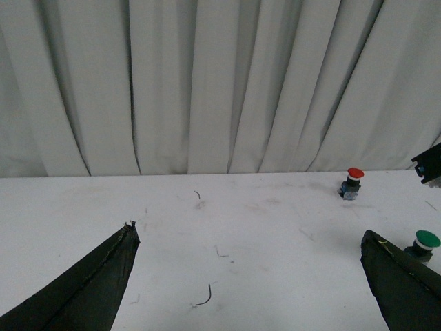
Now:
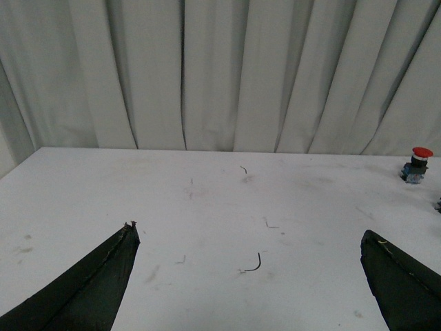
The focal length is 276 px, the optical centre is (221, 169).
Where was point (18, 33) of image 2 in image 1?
out of view
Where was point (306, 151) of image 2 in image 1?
[257, 170]
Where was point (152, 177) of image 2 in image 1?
[106, 208]
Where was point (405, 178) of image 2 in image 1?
[343, 195]
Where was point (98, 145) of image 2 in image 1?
[47, 174]
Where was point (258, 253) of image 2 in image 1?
[209, 285]
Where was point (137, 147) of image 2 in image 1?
[89, 174]
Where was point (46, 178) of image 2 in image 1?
out of view
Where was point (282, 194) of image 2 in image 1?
[232, 219]
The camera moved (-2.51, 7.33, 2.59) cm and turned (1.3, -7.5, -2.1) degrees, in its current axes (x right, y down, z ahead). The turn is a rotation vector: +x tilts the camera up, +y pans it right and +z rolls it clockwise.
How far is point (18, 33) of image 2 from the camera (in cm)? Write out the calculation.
Match in image 1: out of view, so can't triangulate
Estimated depth ≈ 53.0 cm
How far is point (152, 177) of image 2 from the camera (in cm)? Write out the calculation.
Match in image 1: (106, 208)
Lens distortion: small
Corrected for the turn = (106, 208) rotated by (-1.3, 7.5, 2.1) degrees = (145, 209)
Shift in y = 209 - 177 = 32 px
Pixels from centre = 209 - 169 = 40 px
Depth = (focal length * move down - pixels from centre * move ahead) / shift = (276 * 7.33 - 40 * 2.59) / 32 = (2023.08 - 103.6) / 32 = 1919.48 / 32 = 60.0 cm
